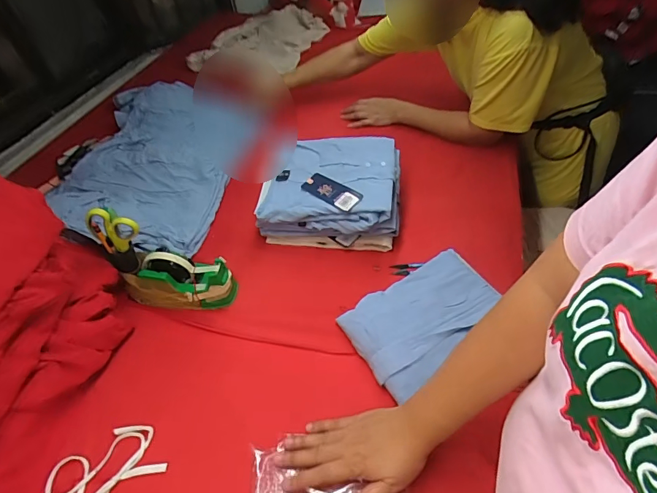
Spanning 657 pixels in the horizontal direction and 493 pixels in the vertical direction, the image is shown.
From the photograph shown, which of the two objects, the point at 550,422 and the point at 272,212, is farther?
the point at 272,212

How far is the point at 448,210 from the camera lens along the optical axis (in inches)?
35.20

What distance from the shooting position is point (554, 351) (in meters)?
0.291

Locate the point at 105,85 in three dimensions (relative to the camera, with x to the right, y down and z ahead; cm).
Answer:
(-82.0, -59.3, 155.4)

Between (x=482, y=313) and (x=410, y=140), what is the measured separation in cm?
53.5

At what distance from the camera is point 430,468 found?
0.518 m

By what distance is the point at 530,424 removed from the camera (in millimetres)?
360

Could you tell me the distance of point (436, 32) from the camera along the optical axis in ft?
3.275

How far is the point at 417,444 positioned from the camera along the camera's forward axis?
0.478 metres

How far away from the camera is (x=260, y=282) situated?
29.46 inches

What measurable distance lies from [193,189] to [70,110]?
82.7cm

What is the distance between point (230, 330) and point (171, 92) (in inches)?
29.24

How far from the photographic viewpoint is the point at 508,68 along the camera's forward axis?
0.815 meters

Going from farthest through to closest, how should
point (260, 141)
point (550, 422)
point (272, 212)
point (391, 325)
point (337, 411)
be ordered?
point (260, 141)
point (272, 212)
point (391, 325)
point (337, 411)
point (550, 422)

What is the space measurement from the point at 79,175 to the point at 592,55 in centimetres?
119.2

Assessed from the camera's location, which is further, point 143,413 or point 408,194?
point 408,194

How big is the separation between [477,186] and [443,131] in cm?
20.5

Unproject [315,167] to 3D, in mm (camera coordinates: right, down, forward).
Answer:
(-25, -153, 811)

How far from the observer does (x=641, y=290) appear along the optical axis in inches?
9.41

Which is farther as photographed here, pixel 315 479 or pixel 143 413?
pixel 143 413

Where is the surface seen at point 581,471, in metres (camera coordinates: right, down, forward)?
(0.161, 0.143, 0.262)

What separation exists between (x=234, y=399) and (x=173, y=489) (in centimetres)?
12.9

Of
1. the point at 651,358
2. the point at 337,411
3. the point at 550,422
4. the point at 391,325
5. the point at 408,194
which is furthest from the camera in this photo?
the point at 408,194
